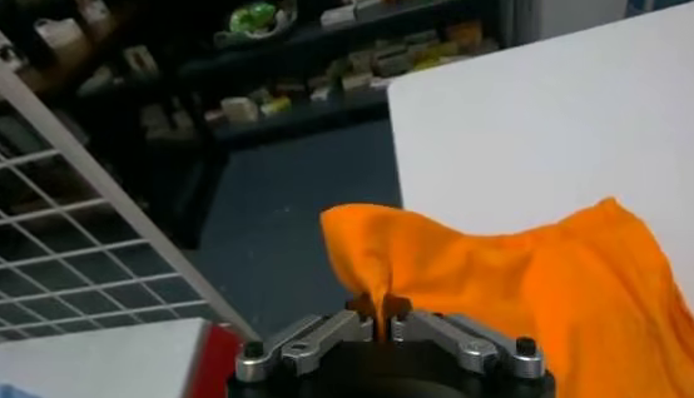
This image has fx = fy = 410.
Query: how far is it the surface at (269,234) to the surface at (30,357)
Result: The distance is about 1.15 m.
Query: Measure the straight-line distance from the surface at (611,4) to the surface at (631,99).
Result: Around 1.31 m, point to point.
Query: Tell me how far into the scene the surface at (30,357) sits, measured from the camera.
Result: 0.47 m or so.
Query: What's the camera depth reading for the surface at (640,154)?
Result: About 0.38 m.
